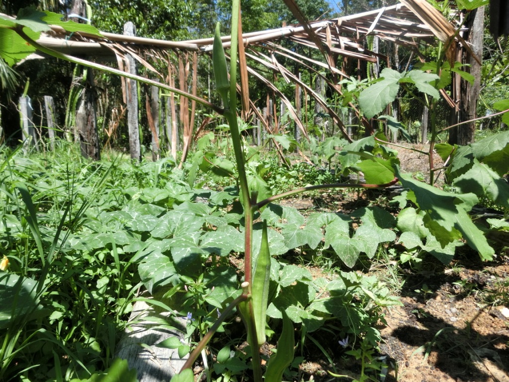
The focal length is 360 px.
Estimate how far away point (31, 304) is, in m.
0.75
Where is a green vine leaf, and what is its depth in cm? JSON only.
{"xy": [447, 215], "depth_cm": 50.6}
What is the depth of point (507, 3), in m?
0.36
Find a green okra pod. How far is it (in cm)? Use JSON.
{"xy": [220, 68], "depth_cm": 51.5}
